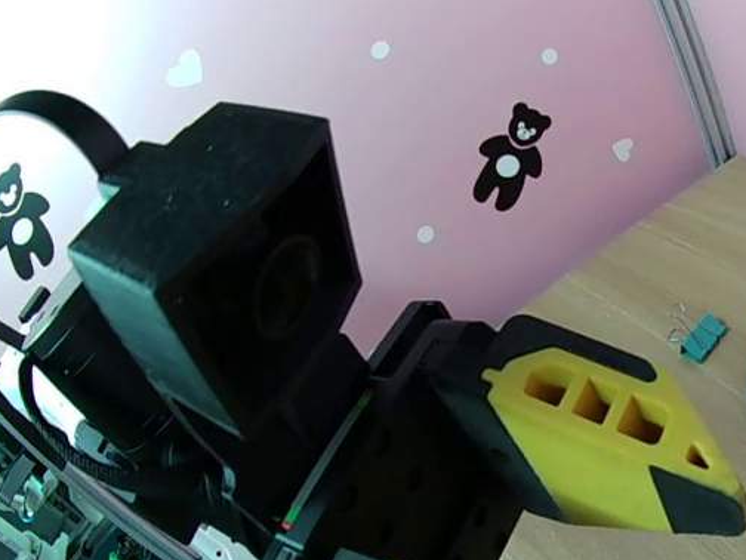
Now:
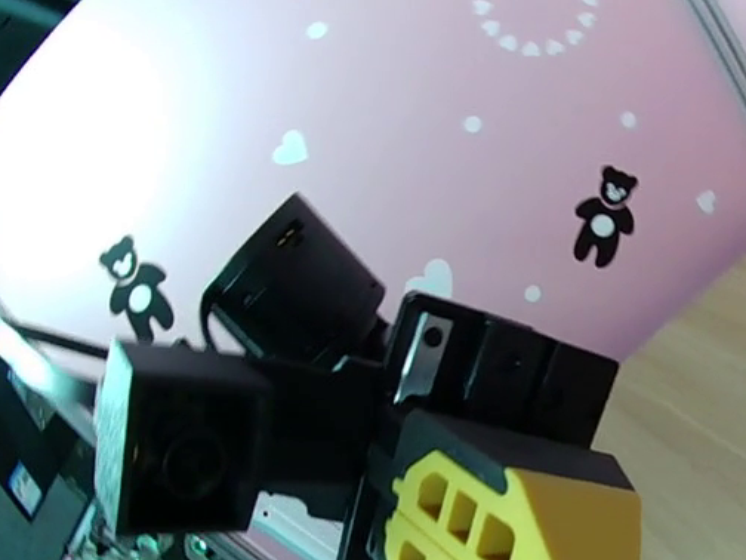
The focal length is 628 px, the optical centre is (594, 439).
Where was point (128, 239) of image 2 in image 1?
[15, 167]
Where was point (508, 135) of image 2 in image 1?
[417, 64]
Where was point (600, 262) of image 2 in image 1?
[501, 205]
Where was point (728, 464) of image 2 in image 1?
hidden
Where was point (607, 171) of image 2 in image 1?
[519, 108]
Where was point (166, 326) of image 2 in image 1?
[45, 262]
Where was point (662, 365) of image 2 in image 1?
[557, 319]
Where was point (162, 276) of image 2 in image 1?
[45, 207]
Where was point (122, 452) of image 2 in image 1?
moved
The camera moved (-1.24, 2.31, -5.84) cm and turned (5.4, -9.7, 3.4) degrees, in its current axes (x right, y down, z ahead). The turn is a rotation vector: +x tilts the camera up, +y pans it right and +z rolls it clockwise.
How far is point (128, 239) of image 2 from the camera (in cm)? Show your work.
In image 1: (15, 167)
Lens distortion: too large to triangulate
Depth: about 58.0 cm
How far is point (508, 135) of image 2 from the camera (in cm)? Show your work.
In image 1: (417, 64)
Lens distortion: too large to triangulate
Depth: about 75.5 cm
